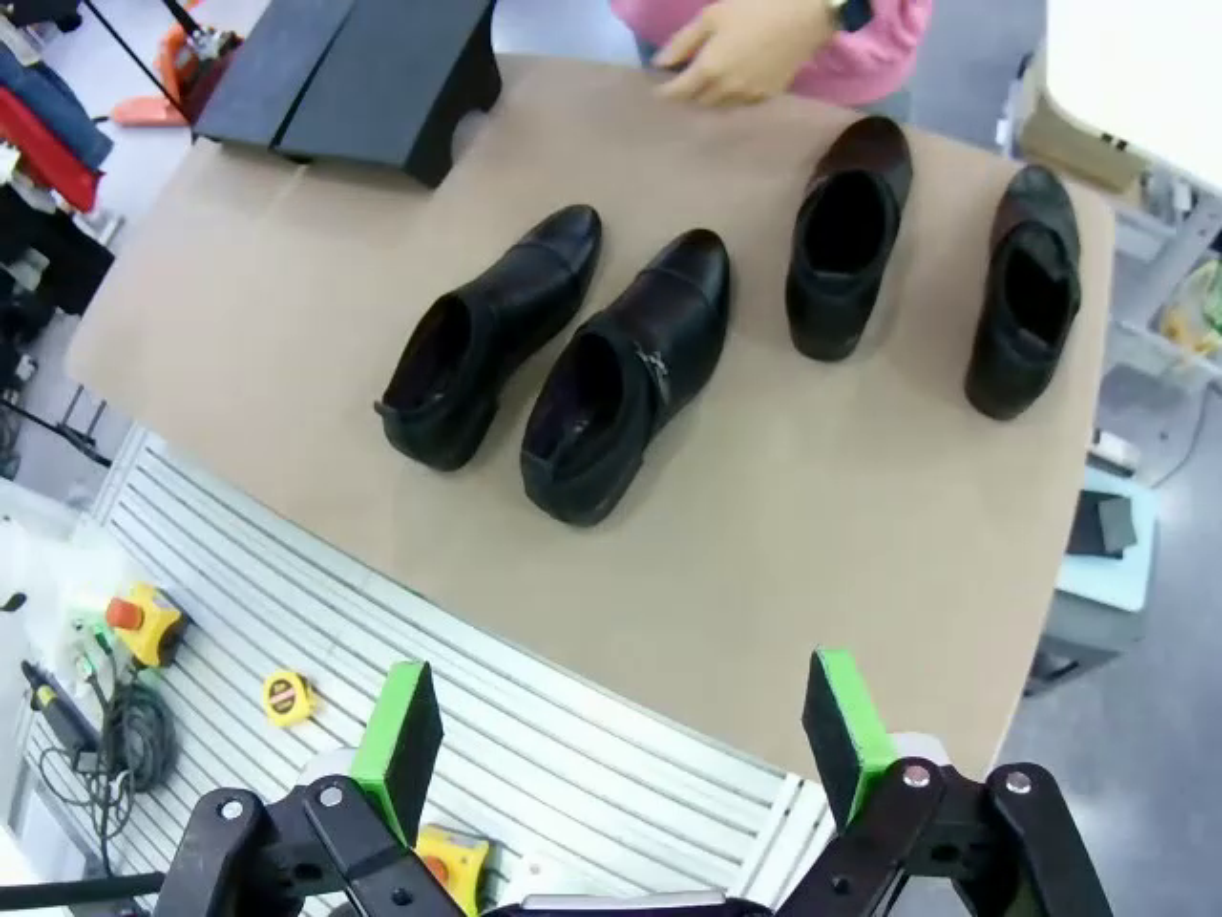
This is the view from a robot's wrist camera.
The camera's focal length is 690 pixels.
what depth is the stand at
67 centimeters.
is the shoes thinner than 20 centimeters across
Write 1 for yes and 0 for no.
1
Can you estimate how far the shoes near (631, 373) is from the stand near (352, 67)?
55 centimeters.
